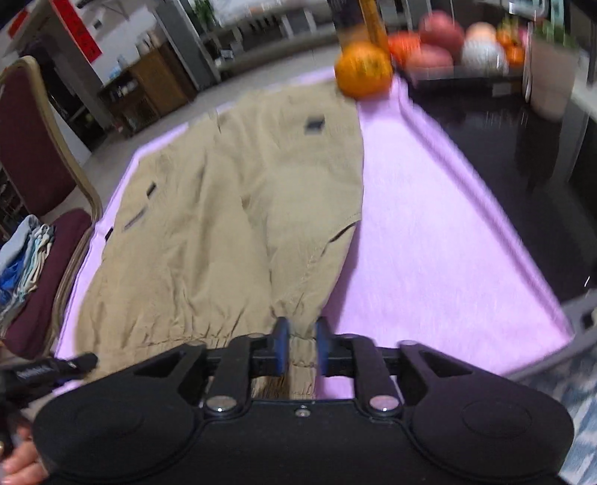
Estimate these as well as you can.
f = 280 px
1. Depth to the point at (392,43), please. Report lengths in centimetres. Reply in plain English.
The point at (392,43) sits 37.1 centimetres from the camera.
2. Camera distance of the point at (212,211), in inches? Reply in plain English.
From the lens, the point at (212,211) is about 12.7 inches away.
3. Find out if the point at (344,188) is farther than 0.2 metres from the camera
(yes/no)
Yes.
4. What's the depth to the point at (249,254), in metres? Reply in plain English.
The distance between the lens and the point at (249,254) is 0.270 metres.
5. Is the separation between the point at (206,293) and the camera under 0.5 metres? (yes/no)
Yes.
